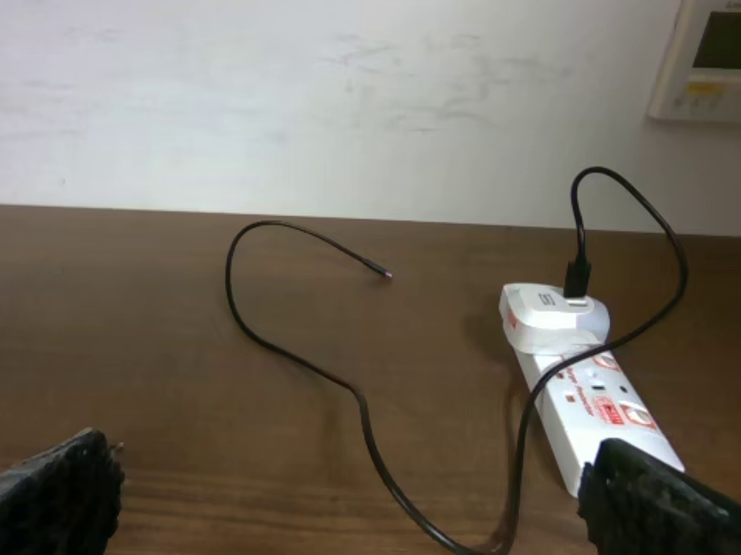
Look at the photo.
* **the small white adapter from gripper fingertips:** 10.8 inches
